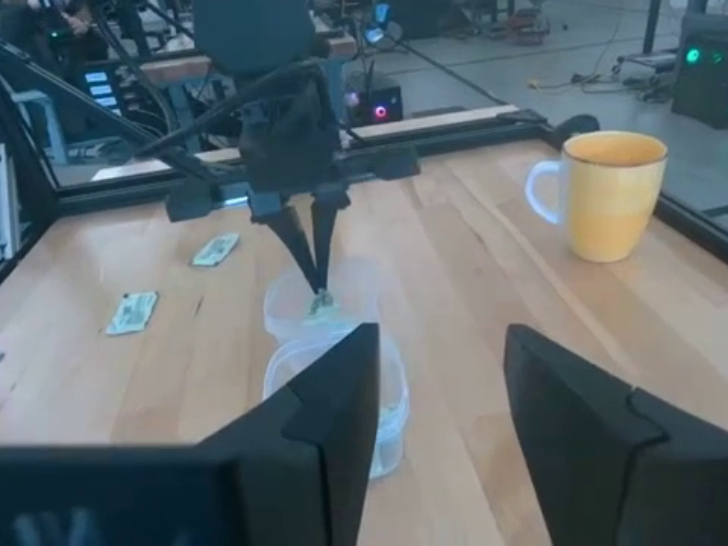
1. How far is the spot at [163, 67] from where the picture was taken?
about 2055 mm
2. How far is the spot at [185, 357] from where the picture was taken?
about 426 mm
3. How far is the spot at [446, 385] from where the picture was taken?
about 357 mm
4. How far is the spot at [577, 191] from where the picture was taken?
about 426 mm
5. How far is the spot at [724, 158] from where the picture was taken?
about 2926 mm
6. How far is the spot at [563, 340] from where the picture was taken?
about 378 mm
